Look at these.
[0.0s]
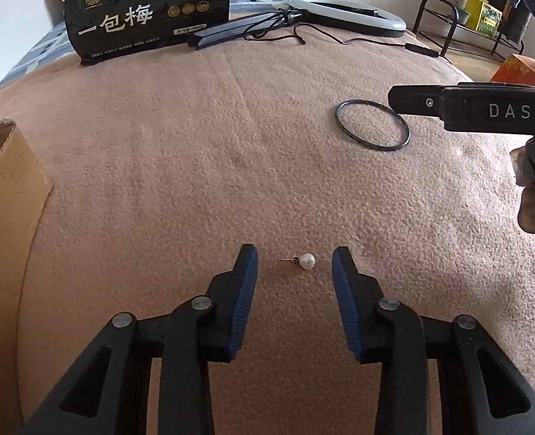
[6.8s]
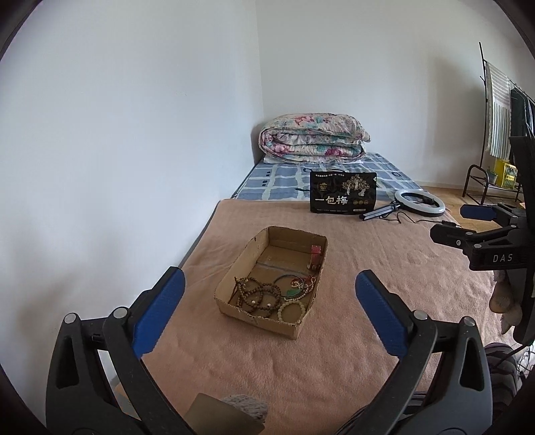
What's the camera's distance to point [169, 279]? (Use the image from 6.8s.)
From the lens, point [169, 279] is about 9.8 cm away.

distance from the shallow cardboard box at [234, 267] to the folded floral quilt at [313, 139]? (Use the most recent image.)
Taking depth into account, the shallow cardboard box at [234, 267] and the folded floral quilt at [313, 139] are 109.1 cm apart.

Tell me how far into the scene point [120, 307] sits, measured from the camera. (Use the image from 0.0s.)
The distance from the camera to point [120, 307] is 12.1 cm.

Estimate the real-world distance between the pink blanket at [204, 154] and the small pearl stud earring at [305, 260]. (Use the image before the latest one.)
Going straight from the pink blanket at [204, 154] to the small pearl stud earring at [305, 260] covers 10.3 cm.

